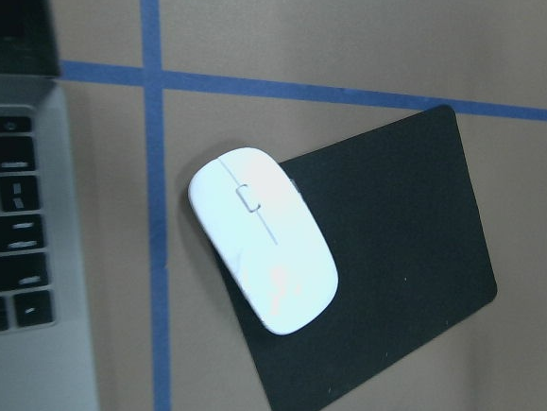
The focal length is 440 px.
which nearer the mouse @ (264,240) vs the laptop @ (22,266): the laptop
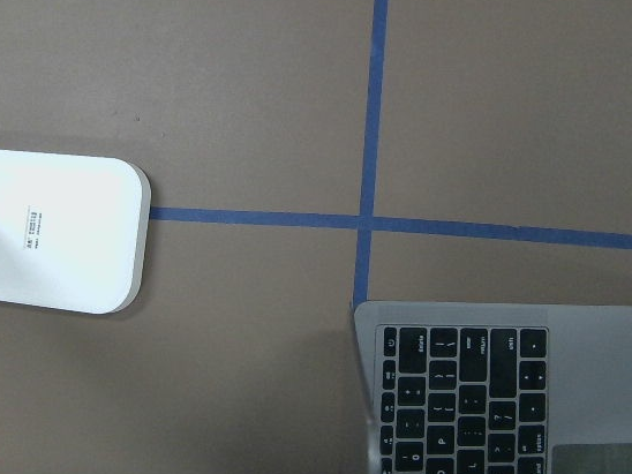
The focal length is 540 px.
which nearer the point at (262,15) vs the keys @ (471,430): the keys @ (471,430)
